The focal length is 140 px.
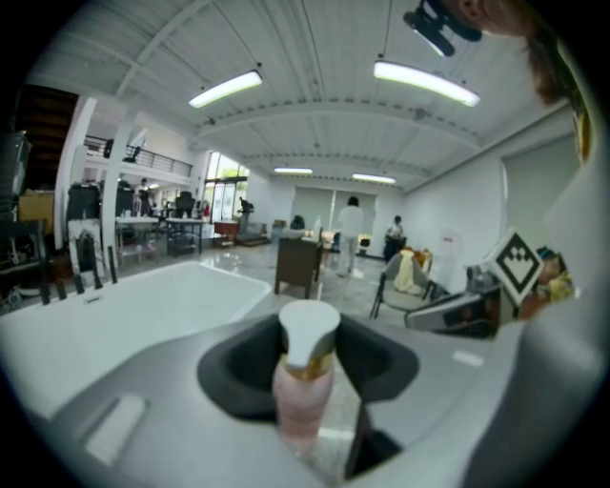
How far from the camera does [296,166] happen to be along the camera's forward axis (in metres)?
4.00

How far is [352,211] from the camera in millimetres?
2752

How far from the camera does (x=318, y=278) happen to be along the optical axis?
248.4cm

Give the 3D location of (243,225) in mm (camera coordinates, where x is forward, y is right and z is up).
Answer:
(5167, -2362, 735)

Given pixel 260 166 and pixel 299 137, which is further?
pixel 260 166

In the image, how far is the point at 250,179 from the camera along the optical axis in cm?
542.6

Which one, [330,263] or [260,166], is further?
[260,166]

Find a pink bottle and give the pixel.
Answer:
(302,391)

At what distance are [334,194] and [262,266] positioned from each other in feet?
12.29

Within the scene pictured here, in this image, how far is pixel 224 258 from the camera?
2.81 metres

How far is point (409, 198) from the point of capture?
13.959 feet

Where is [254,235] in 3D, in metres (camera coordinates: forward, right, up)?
(5.090, -1.903, 0.327)

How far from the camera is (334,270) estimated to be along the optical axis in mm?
3094

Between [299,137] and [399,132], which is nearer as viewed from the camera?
[399,132]

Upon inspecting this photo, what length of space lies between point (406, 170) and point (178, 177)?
8125 millimetres

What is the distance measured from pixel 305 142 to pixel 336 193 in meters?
2.47

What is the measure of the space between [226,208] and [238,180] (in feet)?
3.94

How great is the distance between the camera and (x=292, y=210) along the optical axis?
17.318ft
